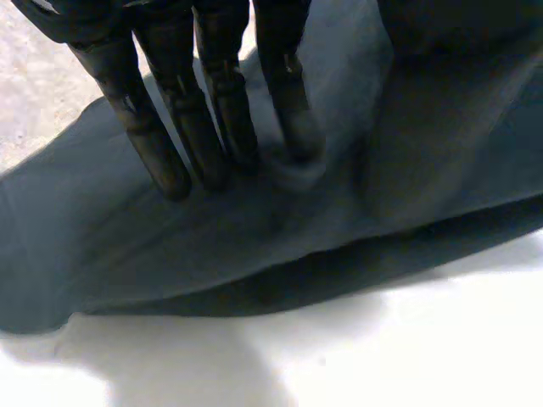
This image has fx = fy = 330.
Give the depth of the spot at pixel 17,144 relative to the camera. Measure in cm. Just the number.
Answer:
52.8
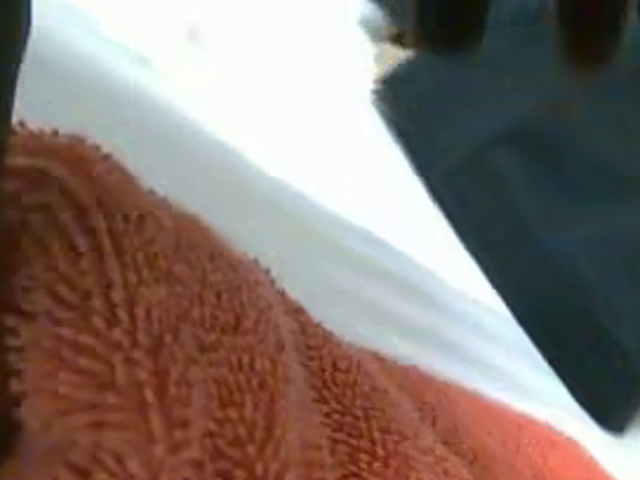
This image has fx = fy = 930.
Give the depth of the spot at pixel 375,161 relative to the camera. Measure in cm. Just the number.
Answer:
45.9
